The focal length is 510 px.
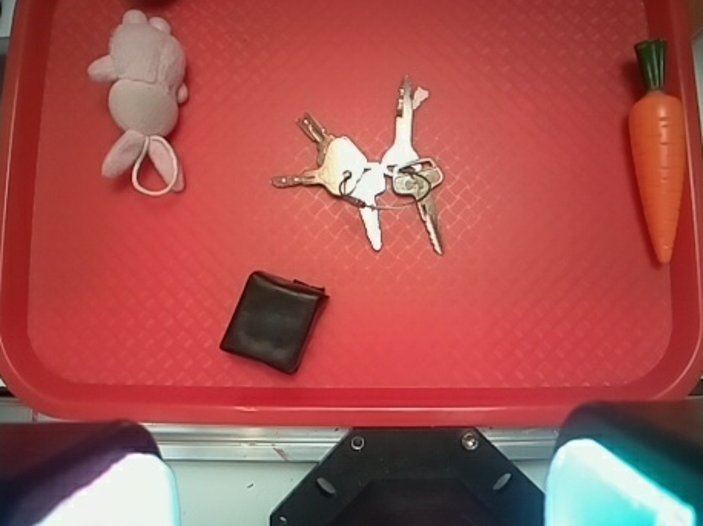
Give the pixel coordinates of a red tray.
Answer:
(339, 388)

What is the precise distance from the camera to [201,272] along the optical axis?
0.968ft

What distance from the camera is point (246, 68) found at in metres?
0.307

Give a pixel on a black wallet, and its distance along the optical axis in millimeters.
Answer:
(273, 322), 275 millimeters

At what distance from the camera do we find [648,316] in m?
0.291

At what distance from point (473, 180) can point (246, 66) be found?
0.505 feet

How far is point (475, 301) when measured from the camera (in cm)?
29.1

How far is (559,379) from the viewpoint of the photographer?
286 mm

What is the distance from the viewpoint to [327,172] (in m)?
0.297

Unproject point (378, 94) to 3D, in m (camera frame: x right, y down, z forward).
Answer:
(0.016, -0.102, 0.306)

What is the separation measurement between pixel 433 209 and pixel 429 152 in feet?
0.113

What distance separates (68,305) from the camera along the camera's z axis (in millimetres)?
293

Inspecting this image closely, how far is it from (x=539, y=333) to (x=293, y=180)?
0.550ft

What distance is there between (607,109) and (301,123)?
186mm

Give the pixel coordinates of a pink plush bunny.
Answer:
(140, 91)

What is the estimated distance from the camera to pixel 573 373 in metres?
0.286

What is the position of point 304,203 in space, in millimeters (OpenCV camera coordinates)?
(-28, -35, 299)
